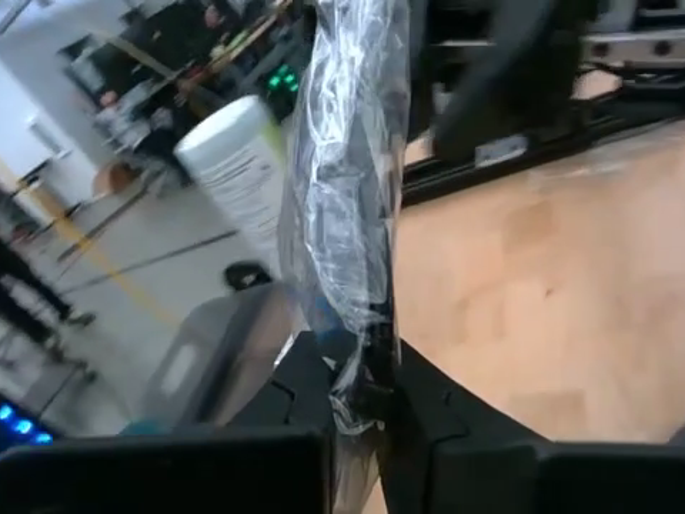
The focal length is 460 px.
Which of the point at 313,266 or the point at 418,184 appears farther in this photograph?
the point at 418,184

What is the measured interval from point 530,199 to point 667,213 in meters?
0.12

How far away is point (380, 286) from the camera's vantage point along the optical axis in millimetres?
82

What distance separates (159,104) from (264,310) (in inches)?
171.02

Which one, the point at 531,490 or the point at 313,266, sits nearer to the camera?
the point at 531,490

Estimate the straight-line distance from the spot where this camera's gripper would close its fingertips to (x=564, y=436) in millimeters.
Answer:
240

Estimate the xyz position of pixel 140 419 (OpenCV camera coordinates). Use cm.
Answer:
(-17.6, 14.1, 38.8)

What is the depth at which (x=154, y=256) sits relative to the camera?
3667 mm

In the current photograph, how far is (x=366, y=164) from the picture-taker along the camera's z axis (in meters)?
0.08

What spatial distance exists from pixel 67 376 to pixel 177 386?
8.706 ft

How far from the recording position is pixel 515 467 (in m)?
0.04

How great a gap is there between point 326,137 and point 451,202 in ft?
1.56

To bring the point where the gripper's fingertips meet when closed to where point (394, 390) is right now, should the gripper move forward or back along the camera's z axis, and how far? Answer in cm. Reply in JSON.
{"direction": "back", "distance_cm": 3.3}

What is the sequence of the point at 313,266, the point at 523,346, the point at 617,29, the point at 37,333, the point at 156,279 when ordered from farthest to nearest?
1. the point at 156,279
2. the point at 37,333
3. the point at 523,346
4. the point at 617,29
5. the point at 313,266

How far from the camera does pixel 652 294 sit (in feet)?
1.09

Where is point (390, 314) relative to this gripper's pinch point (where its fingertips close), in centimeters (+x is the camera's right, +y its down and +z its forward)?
(0.7, -1.0, -2.8)

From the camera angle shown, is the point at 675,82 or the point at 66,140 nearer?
the point at 675,82

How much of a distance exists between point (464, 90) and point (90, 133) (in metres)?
5.61

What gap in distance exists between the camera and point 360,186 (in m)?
0.08

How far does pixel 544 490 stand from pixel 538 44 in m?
0.19

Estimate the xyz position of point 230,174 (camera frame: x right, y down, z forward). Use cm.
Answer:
(-11.9, -8.7, 48.1)

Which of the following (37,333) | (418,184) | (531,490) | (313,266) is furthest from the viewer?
(37,333)

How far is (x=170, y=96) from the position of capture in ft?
14.05

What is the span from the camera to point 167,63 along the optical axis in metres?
4.19

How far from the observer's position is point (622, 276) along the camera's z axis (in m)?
0.35

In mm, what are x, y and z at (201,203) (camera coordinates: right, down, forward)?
(-1264, -480, 4070)

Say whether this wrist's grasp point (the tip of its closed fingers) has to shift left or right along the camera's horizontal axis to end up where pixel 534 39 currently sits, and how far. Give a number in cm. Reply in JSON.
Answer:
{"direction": "right", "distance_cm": 7.2}
